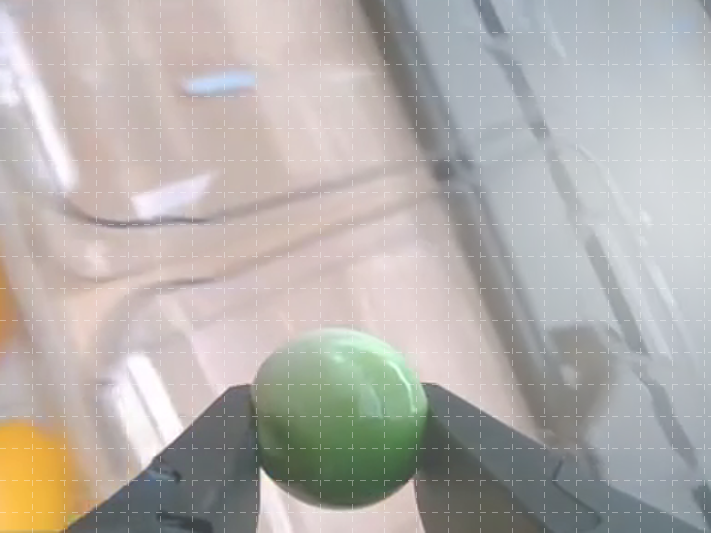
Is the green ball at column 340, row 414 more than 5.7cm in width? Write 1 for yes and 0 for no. 0
